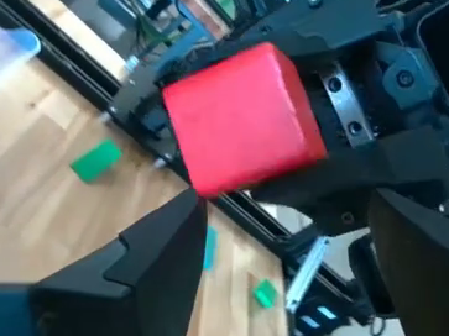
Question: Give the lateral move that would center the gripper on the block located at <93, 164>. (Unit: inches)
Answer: 8.6 inches left.

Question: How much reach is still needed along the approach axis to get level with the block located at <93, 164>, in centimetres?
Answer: 35.8 centimetres.

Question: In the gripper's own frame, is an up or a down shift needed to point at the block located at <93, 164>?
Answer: Down.

